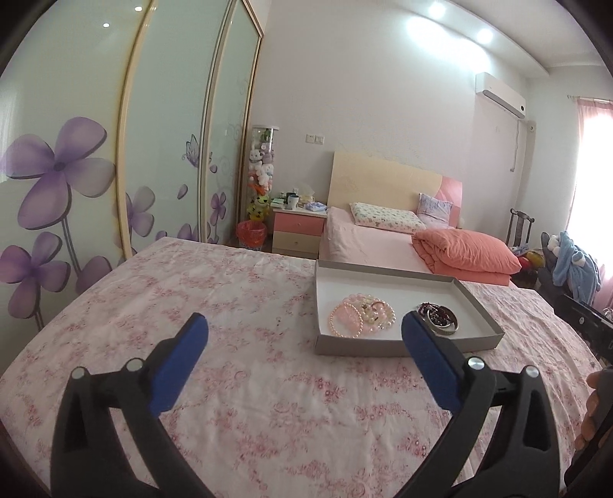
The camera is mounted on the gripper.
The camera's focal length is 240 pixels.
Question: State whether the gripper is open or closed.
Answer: Open

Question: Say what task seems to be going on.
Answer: Sorting beaded jewellery

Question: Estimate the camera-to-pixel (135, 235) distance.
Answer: approximately 2.8 feet

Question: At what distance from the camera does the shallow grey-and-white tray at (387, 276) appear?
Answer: approximately 1.5 feet

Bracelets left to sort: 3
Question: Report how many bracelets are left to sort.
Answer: There are 3 bracelets left to sort.

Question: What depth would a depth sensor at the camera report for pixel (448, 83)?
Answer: approximately 5.8 feet

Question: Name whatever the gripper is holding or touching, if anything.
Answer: Nothing

